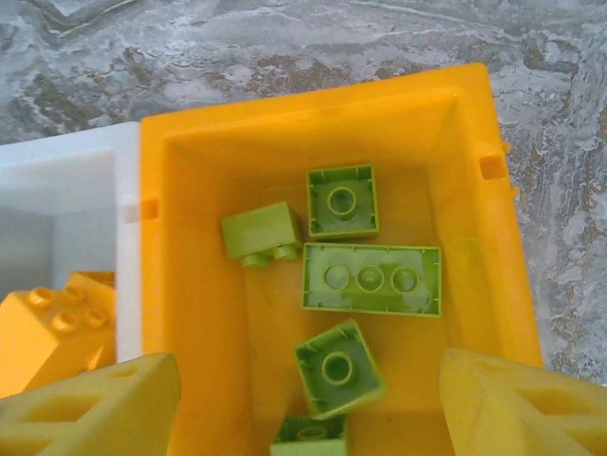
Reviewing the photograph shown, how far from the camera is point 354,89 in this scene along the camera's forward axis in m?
0.122

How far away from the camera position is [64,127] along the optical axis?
236 mm

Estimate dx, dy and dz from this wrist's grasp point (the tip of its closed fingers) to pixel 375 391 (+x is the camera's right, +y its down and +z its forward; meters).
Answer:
(0.027, 0.030, 0.055)

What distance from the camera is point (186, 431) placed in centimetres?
12.4

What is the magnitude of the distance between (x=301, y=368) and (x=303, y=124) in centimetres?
10.0

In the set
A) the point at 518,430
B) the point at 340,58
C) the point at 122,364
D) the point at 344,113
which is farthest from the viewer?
the point at 340,58

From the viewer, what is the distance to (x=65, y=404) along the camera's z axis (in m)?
0.071

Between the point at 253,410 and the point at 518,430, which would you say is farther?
the point at 253,410

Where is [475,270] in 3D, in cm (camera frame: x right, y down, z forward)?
(5.7, 1.4, 12.2)

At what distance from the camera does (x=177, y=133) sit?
0.425 feet

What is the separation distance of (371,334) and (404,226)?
0.183 ft

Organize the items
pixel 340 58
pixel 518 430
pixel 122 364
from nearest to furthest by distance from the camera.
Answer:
1. pixel 518 430
2. pixel 122 364
3. pixel 340 58

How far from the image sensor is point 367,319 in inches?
7.19

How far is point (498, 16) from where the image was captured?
19.4cm

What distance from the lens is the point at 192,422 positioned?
0.419 feet

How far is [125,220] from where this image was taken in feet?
0.428

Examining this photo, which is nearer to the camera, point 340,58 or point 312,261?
point 312,261

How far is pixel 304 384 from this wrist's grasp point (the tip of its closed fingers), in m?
0.070

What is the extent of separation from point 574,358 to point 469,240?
0.318ft

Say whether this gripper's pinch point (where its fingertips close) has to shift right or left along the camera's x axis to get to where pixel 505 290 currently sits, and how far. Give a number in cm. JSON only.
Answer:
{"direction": "right", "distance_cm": 5.6}

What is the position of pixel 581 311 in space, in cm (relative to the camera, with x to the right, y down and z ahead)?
(12.8, 3.8, 17.0)

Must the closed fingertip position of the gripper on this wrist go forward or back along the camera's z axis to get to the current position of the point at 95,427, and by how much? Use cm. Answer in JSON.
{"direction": "back", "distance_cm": 3.3}

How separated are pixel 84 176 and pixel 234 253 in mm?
73

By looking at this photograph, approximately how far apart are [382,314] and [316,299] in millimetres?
34

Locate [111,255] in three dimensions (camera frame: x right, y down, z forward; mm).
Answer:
(-113, 15, 214)

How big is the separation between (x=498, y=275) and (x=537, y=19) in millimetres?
161
